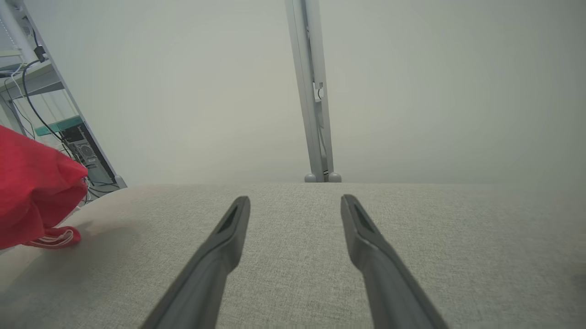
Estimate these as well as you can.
1. is the spot at pixel column 383, row 112 more distant from the lens than the spot at pixel column 512, row 313
Yes
2. Tell me the distance between the camera and the spot at pixel column 488, row 24.
0.416 m
3. In this picture, how far from the camera is the spot at pixel column 105, row 221?
0.413 m
4. From the camera, how far is the spot at pixel column 501, row 289?
0.181 m
5. Which has the larger distance to the camera, the spot at pixel column 360, row 156 or the spot at pixel column 496, row 105?
The spot at pixel column 360, row 156
6. If you measured straight from the spot at pixel column 512, row 313 to the spot at pixel column 383, row 112 with a ruler, what would you get?
0.495 m
